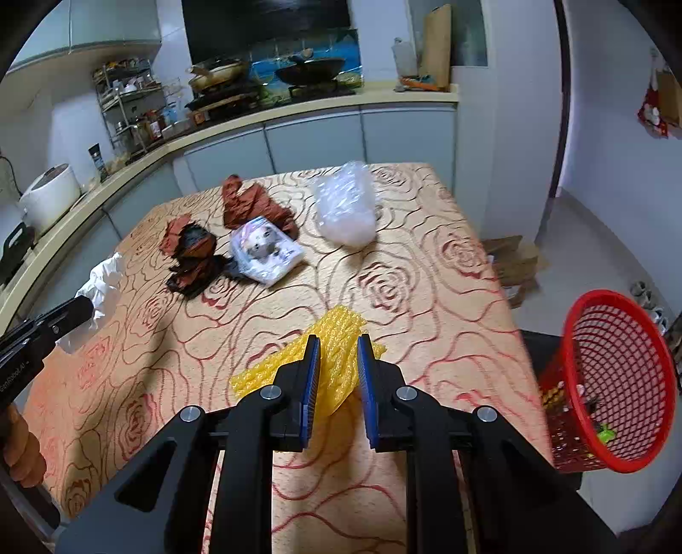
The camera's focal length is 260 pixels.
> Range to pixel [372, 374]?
approximately 0.089 metres
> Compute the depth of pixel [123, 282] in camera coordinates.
approximately 0.309 metres
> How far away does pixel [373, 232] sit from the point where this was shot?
approximately 0.259 metres
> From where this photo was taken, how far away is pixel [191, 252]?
approximately 0.233 metres
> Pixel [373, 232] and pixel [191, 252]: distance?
approximately 0.186 metres
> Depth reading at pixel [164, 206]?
approximately 0.508 metres
